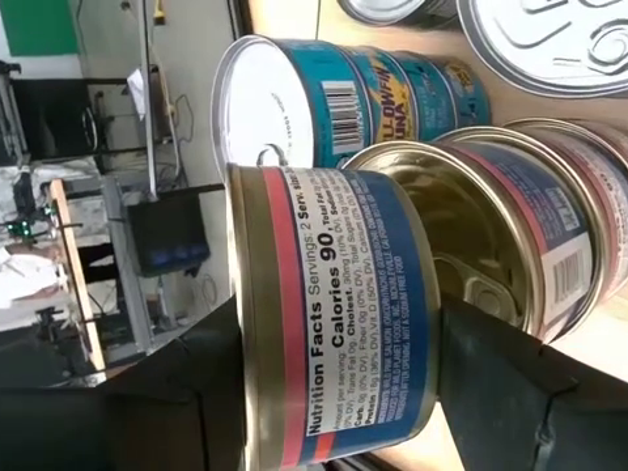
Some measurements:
Say whether the blue-and-red labelled tin at (332, 314) is less than 6 centimetres from the pincer tips. (Y/N) Y
